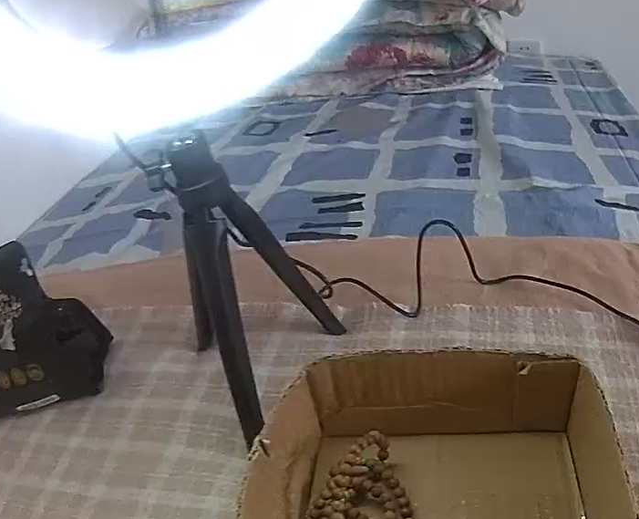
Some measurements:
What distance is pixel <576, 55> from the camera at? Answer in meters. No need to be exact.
1.37 meters
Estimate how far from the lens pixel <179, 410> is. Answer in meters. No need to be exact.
0.40 meters
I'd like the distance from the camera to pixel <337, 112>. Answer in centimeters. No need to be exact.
101 centimeters
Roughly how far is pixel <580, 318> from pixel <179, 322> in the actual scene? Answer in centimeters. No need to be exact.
34 centimeters
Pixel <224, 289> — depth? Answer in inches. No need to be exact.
13 inches
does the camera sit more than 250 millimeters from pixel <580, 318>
yes
